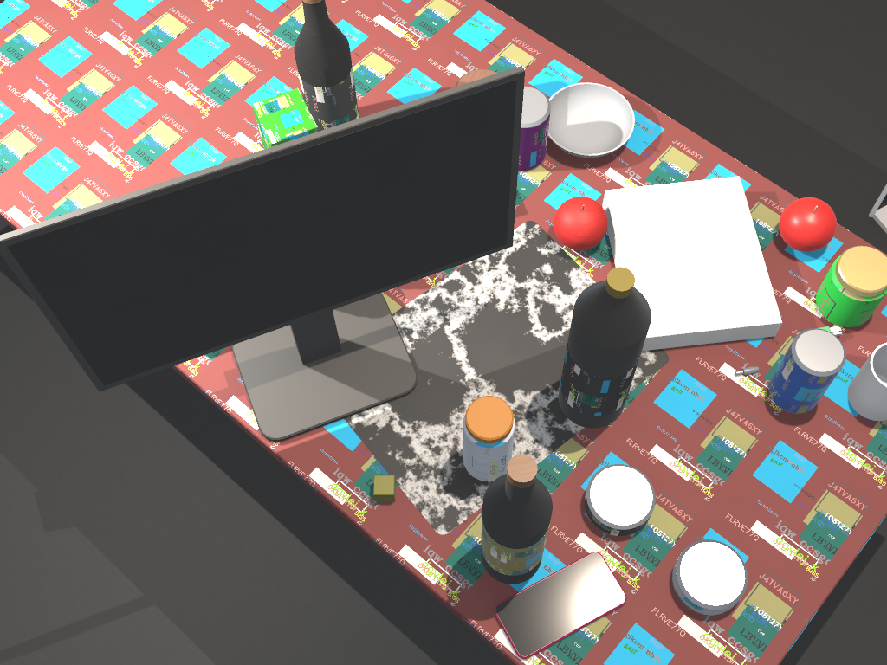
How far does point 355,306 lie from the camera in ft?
4.956

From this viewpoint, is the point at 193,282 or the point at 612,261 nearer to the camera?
the point at 193,282

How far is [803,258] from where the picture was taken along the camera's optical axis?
154.5cm

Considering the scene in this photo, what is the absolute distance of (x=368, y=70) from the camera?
1.717 m

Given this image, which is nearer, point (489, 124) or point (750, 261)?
point (489, 124)

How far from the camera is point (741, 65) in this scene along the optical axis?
104.50 inches

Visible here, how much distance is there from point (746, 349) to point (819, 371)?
160 millimetres

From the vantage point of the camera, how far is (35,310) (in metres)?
2.376

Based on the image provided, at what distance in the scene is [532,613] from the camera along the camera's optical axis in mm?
1315

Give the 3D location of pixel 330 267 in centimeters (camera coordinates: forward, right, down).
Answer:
(127.3, -13.1, -7.5)

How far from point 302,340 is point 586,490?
0.408m

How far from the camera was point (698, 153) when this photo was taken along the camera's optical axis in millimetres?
1632

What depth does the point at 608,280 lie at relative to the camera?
3.856 feet

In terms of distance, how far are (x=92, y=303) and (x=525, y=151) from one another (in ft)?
2.245

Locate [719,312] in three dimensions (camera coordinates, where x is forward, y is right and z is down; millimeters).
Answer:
(1462, 368, -27)

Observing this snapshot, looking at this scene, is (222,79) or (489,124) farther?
(222,79)

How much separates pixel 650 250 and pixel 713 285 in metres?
0.097
